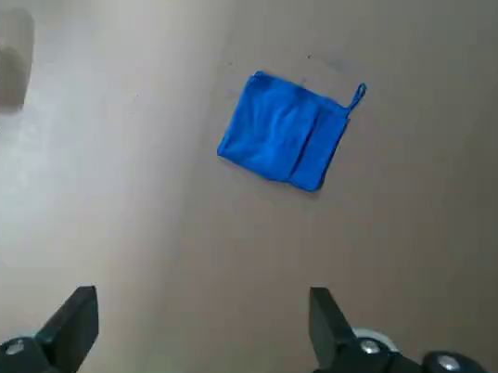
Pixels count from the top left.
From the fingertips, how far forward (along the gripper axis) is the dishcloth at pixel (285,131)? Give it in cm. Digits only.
41.8
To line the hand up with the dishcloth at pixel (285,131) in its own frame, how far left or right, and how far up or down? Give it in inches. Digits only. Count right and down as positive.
3.9, -2.3
